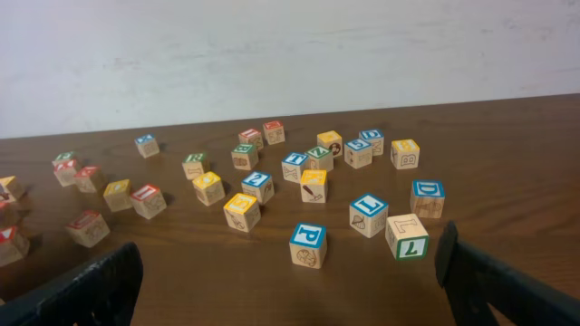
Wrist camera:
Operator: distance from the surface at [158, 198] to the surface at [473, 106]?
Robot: approx. 58.0 centimetres
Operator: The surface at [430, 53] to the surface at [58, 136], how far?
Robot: approx. 83.1 centimetres
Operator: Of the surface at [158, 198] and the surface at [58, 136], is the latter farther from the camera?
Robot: yes
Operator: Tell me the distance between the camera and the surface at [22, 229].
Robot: approx. 39.8 centimetres
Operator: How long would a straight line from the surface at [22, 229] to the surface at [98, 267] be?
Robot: approx. 45.4 centimetres
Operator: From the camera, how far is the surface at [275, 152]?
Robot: approx. 49.9 centimetres
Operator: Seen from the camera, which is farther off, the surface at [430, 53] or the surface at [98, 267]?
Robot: the surface at [430, 53]
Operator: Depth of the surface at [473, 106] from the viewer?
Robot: approx. 56.4 centimetres
